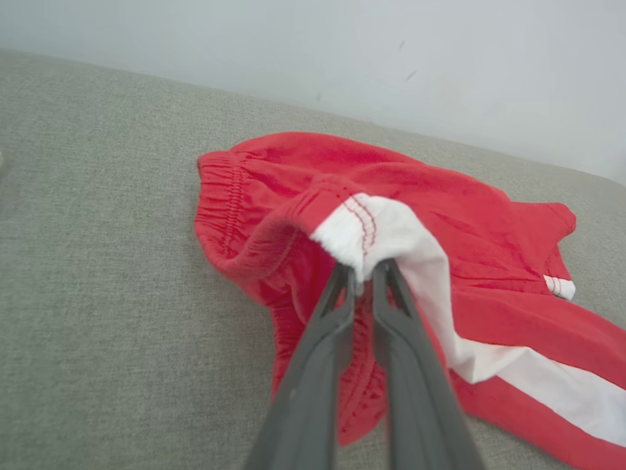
Q: Is the point at 1,204 more remote from the camera than the cloth at 489,267? (Y/N)
A: N
Q: Does the point at 69,89 fall at a range of less than 40 cm from the camera? (Y/N)
A: Y
Q: How far is the point at 520,304 from me, looking through this camera? (in cm)
A: It's roughly 20.6 cm from the lens.
Q: What's the camera's distance to the point at 210,283? (in cm)
A: Roughly 17.6 cm.
